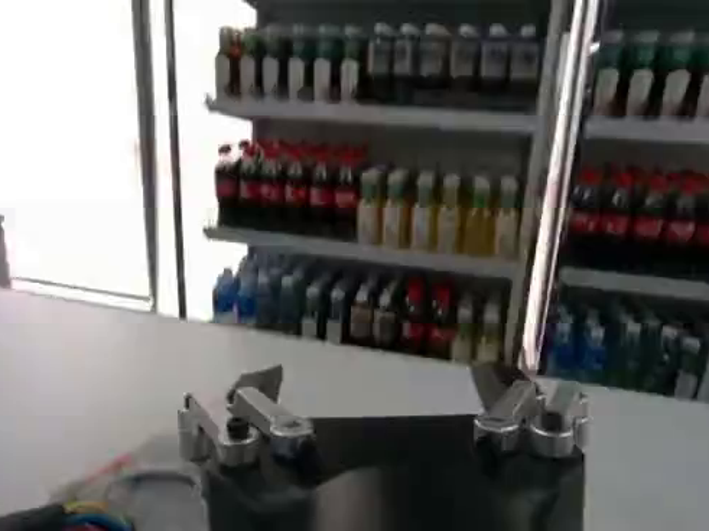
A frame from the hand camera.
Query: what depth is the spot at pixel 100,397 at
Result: 430 mm
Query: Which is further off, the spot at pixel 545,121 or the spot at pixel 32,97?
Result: The spot at pixel 32,97
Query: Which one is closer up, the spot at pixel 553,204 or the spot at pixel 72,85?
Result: The spot at pixel 553,204
